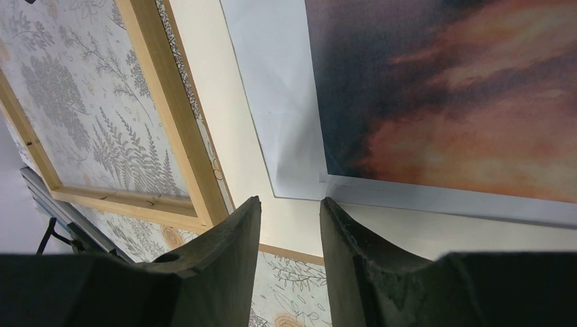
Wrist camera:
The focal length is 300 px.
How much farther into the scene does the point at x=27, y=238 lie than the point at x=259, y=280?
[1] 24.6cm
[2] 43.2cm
2

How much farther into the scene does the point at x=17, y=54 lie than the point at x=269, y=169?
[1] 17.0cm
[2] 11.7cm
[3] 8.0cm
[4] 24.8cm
1

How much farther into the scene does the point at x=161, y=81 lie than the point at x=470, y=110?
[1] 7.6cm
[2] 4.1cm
1

